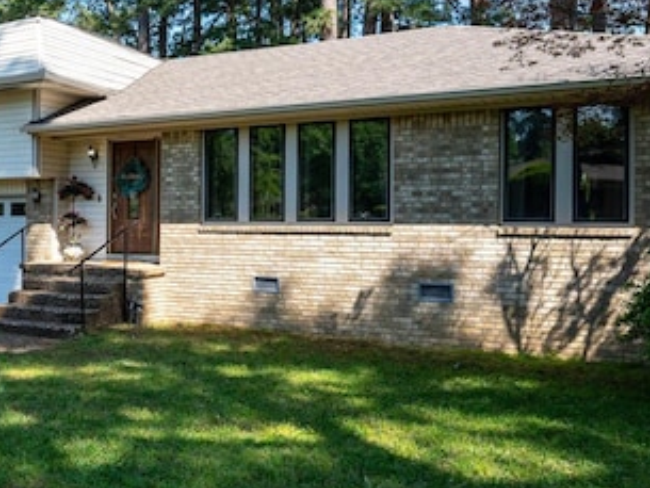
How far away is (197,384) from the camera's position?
24.9ft

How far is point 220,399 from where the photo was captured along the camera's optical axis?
7.01m

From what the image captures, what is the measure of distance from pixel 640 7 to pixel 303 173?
17.4ft

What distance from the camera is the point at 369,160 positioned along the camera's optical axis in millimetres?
10664

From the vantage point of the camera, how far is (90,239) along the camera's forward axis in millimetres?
12982

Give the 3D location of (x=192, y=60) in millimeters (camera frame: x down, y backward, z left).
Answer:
(-3935, -14898, 2838)

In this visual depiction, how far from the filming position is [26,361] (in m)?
8.76

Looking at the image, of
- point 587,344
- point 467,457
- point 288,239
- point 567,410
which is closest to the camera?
point 467,457

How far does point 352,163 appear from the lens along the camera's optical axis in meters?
10.8

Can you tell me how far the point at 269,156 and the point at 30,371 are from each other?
16.2 feet

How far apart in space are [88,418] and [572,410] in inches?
169

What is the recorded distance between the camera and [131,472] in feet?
16.3

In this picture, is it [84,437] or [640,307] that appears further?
[640,307]

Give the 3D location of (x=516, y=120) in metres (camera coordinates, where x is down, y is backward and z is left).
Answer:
(-1.68, -9.67, -2.55)

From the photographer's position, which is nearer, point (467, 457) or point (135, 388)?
point (467, 457)

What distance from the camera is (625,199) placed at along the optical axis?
9.19 m

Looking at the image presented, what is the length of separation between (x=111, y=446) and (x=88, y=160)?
8460 millimetres

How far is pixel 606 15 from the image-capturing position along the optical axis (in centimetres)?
767

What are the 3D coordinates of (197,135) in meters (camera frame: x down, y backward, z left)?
(-1.83, -11.74, 2.14)

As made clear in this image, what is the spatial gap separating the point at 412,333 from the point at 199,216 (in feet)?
13.1

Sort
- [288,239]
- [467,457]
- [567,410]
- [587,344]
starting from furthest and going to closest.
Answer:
[288,239] → [587,344] → [567,410] → [467,457]

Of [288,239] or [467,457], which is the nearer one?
[467,457]

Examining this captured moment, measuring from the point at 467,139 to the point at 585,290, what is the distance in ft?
8.07
